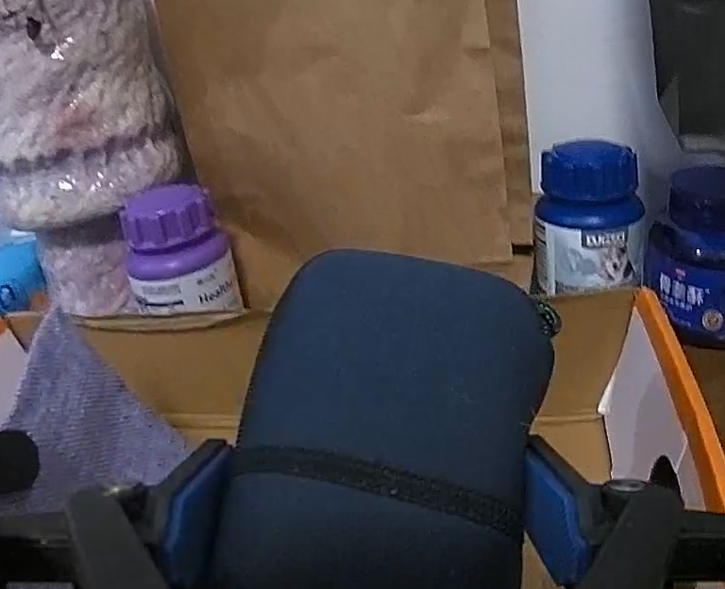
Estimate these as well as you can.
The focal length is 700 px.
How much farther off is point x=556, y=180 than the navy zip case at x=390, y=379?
about 0.23 m
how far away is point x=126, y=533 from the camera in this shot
about 0.08 m
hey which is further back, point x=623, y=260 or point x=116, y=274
point x=116, y=274
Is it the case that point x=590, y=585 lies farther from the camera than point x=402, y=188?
no
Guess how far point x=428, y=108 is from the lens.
about 0.34 m
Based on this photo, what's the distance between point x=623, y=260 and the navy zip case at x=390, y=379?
about 0.27 m
